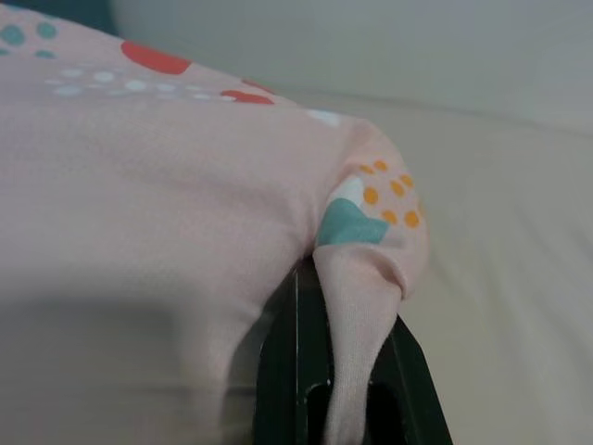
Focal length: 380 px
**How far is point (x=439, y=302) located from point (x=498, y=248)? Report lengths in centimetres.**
It's about 14.4 centimetres.

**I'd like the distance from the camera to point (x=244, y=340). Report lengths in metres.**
Estimated at 0.083 metres.

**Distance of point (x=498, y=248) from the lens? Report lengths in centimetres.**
Looks like 51.2 centimetres.

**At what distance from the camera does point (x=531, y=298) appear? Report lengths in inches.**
It's 18.0 inches away.

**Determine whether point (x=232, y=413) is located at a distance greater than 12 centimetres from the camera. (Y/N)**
N

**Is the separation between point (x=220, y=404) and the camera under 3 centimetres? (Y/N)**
N

